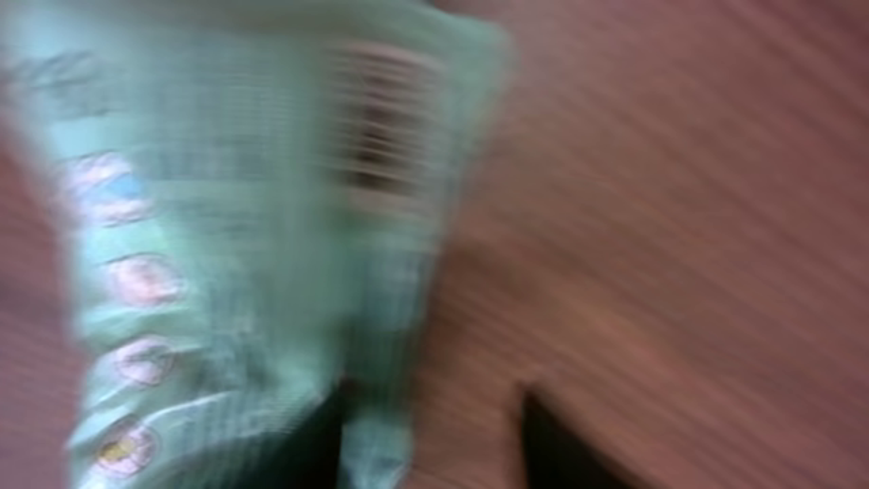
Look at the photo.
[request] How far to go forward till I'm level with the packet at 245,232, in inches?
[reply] 0.9 in.
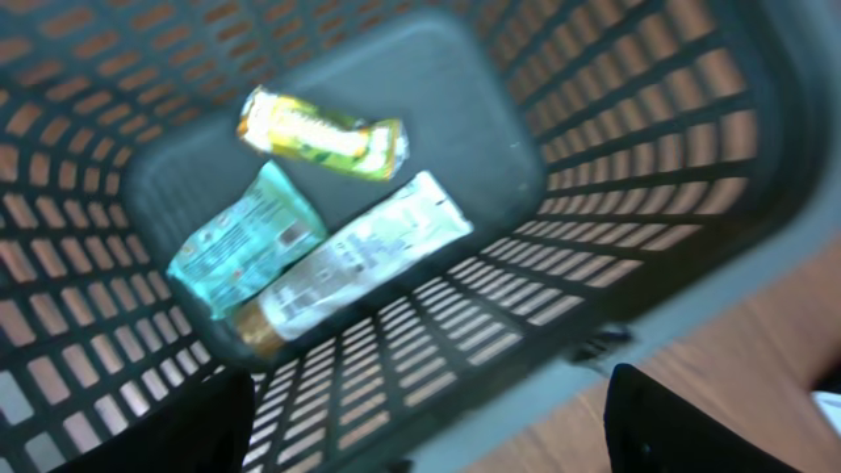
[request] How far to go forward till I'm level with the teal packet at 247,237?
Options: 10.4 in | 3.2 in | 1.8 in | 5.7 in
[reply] 10.4 in
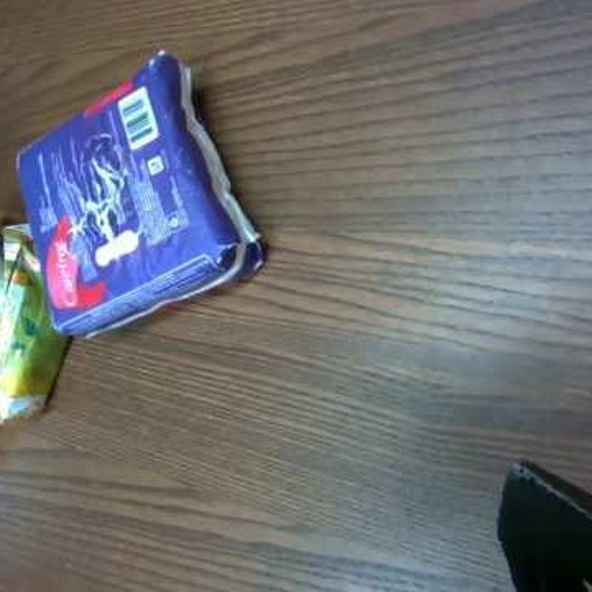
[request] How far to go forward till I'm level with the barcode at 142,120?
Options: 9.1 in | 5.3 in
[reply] 9.1 in
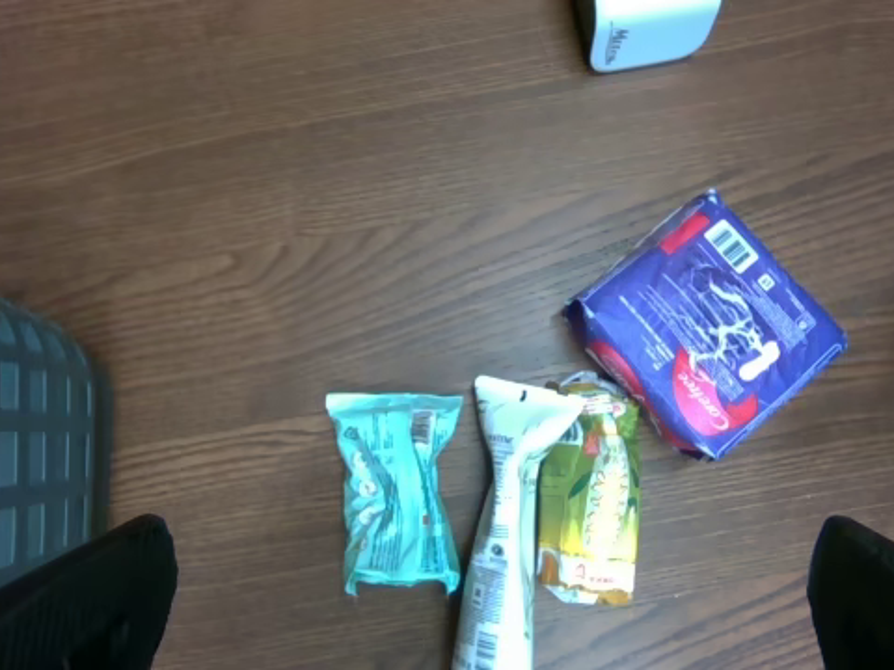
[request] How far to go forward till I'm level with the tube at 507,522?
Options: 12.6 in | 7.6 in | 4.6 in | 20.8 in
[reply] 7.6 in
